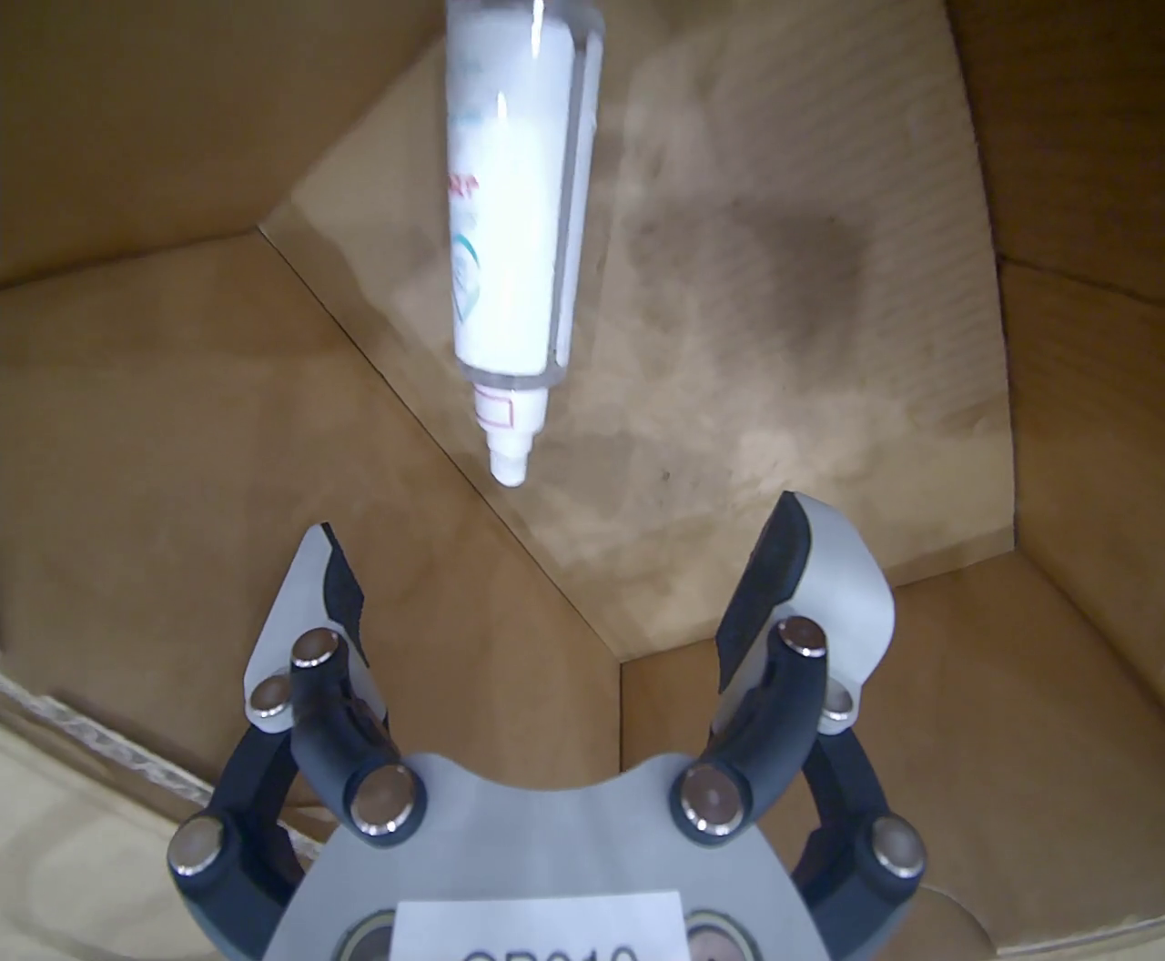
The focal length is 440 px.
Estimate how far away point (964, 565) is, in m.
0.226
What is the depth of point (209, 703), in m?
0.105
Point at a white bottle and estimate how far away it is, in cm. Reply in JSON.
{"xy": [523, 65], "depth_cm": 9.9}
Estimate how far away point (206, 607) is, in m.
0.111
